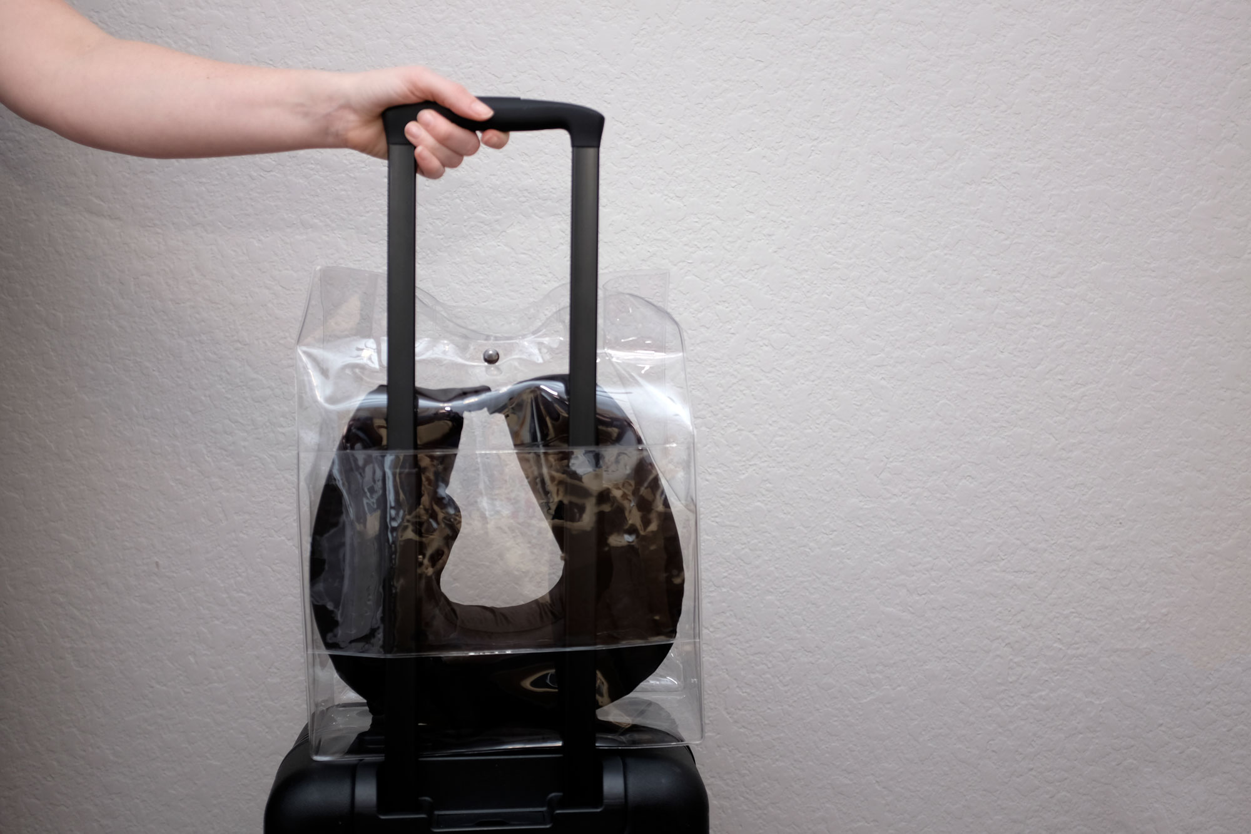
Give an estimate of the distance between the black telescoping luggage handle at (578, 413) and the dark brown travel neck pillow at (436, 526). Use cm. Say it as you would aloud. Thirteen centimetres
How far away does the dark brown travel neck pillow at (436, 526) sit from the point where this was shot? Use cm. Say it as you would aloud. Eighty-seven centimetres
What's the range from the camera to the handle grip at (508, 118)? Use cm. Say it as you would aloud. Ninety centimetres
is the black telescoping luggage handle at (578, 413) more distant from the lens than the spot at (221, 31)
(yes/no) No
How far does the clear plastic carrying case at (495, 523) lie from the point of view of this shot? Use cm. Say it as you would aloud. Eighty-nine centimetres
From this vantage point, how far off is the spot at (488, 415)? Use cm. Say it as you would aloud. Ninety-one centimetres
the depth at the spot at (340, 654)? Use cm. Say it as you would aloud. Eighty-nine centimetres
